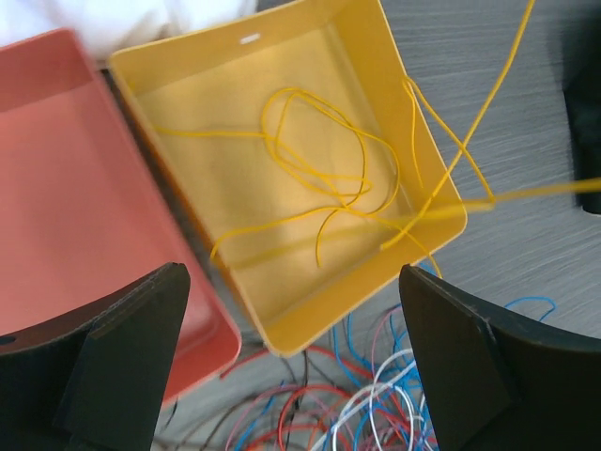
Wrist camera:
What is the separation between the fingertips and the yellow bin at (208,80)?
It's 185 millimetres.

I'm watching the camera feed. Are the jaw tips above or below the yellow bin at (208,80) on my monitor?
In the picture, the jaw tips are below the yellow bin at (208,80).

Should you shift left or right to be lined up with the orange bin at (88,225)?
Confirmed: left.

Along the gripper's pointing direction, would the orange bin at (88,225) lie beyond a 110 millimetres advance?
no

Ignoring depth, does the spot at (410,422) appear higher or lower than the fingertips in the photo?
The spot at (410,422) is lower in the photo.

